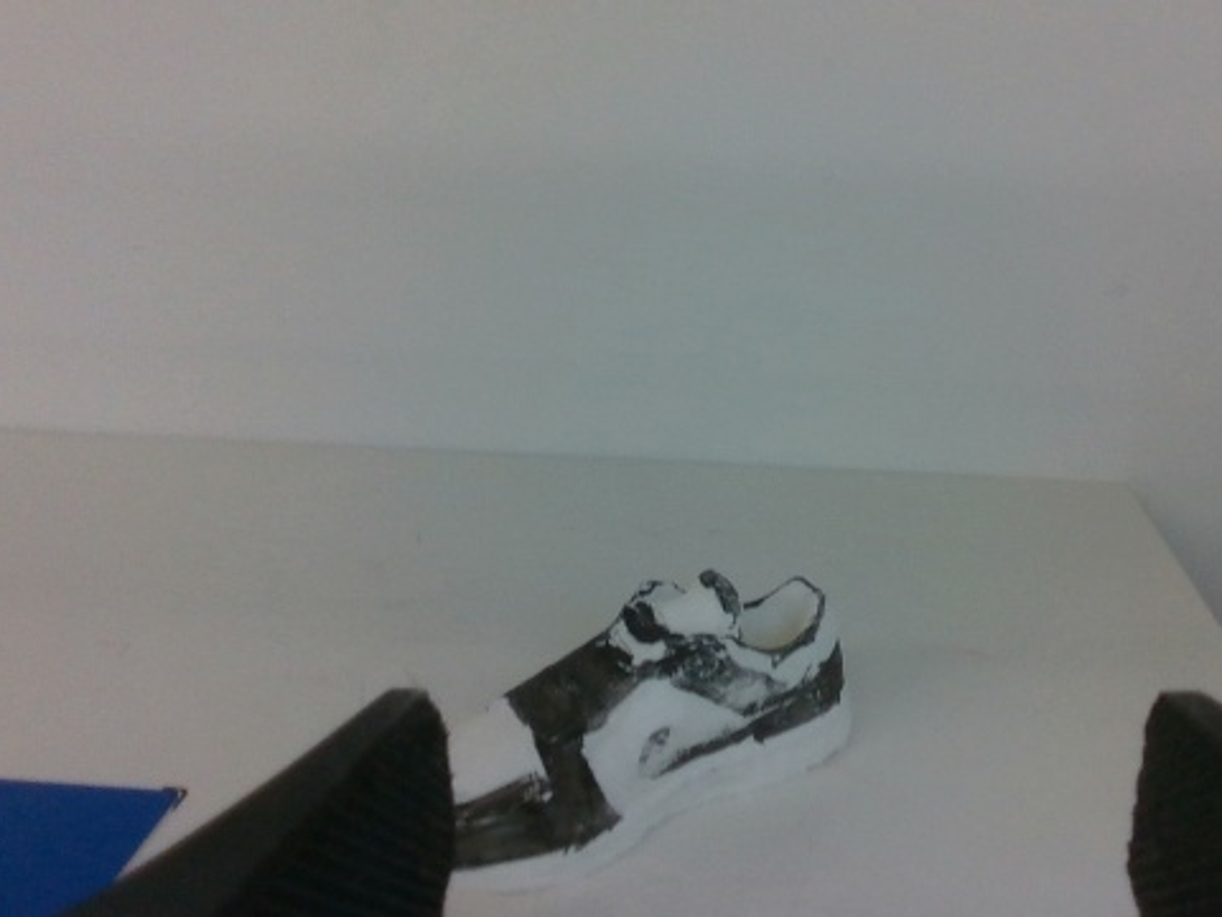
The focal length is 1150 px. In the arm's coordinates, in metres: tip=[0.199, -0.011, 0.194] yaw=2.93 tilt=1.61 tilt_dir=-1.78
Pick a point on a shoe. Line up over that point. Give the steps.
Shoe: at (665, 706)
Where the gripper would land: below the image
Error right in the image ~ -0.032 m
Error up in the image ~ 0.216 m
Image right, in the arm's axes = (cos(yaw), sin(yaw)) = (cos(2.93), sin(2.93)) = (-0.978, 0.210)
Image up, in the arm's axes = (-sin(yaw), cos(yaw)) = (-0.210, -0.978)
Move = error right * image right + error up * image up = -0.032 * (-0.978, 0.210) + 0.216 * (-0.210, -0.978) = (-0.014, -0.218) m
New position = tip + move = (0.199, -0.011) + (-0.014, -0.218) = (0.185, -0.229) m
Length of the move = sqrt((-0.014)**2 + (-0.218)**2) = 0.218 m
Lined up to begin with (within 0.02 m)? 0.218 >= 0.02, so no
